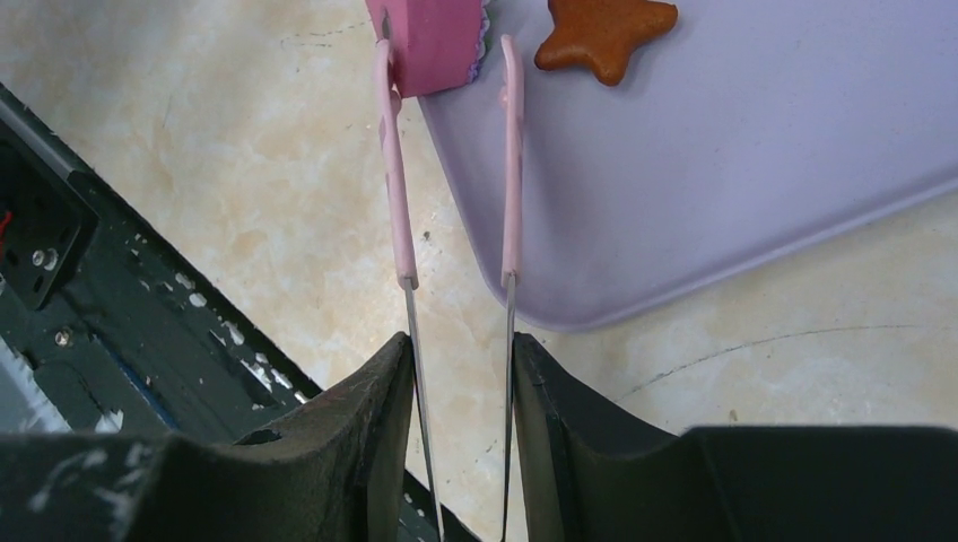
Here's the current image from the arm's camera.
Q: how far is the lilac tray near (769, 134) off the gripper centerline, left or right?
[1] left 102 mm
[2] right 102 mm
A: [2] right 102 mm
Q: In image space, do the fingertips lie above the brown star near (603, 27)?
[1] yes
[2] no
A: [2] no
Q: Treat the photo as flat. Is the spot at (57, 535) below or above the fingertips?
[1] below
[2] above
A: [1] below
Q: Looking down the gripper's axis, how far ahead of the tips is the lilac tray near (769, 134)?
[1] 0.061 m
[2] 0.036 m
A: [1] 0.061 m
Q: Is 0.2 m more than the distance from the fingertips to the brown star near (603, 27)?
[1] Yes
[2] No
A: [1] Yes
